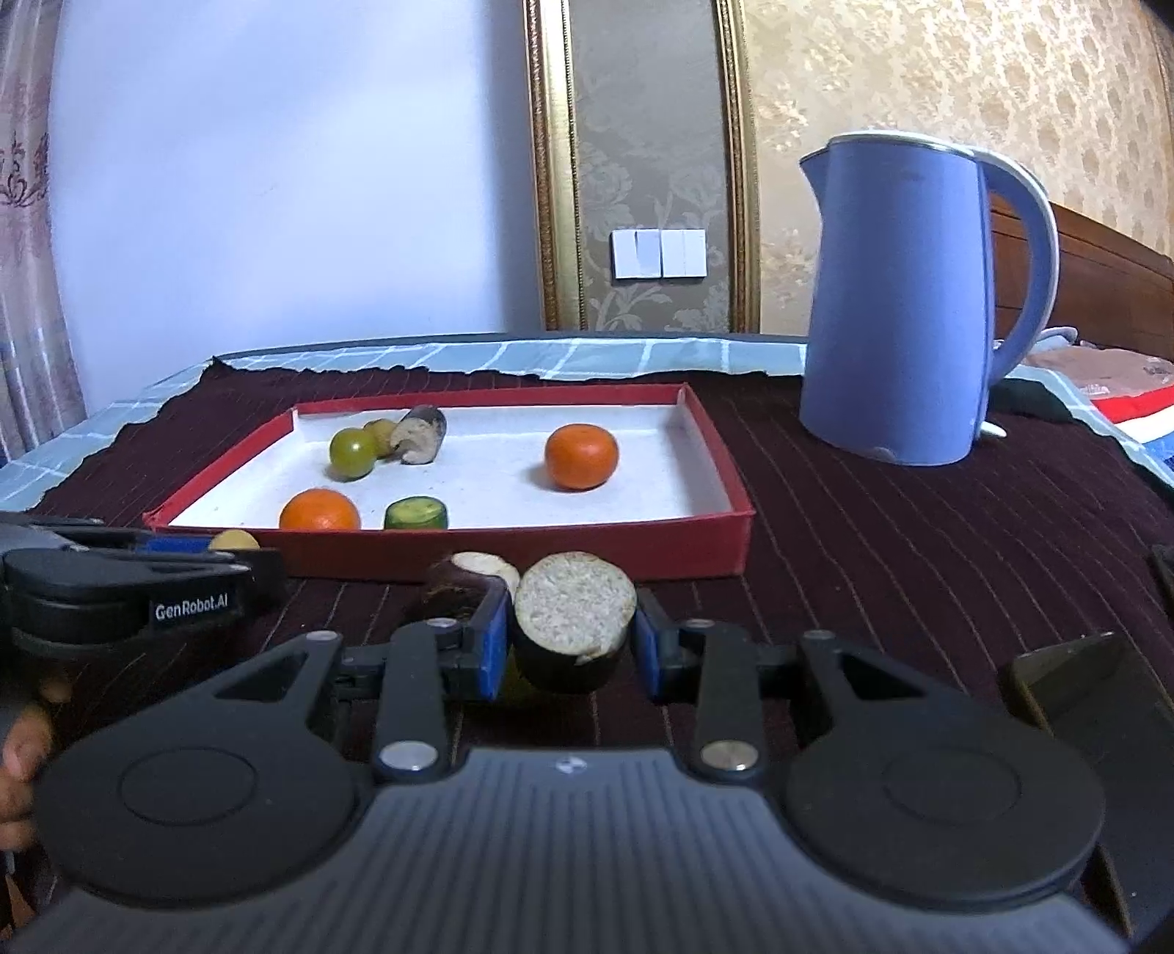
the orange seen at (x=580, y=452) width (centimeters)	4
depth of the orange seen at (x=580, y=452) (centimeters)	30
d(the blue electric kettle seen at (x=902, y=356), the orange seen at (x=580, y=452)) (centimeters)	22
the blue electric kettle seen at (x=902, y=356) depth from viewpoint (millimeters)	308
